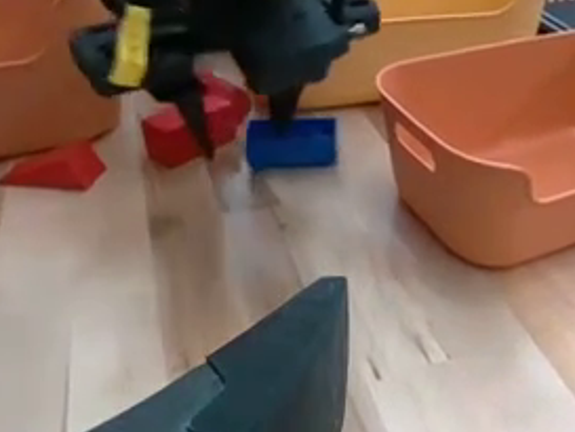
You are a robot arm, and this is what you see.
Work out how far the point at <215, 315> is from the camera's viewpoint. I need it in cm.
It's roughly 37.6 centimeters from the lens.
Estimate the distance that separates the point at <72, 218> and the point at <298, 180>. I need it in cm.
That's roughly 14.7 centimeters.
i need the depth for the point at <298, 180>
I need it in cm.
Estimated at 48.7 centimeters.
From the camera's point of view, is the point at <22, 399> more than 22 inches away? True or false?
false
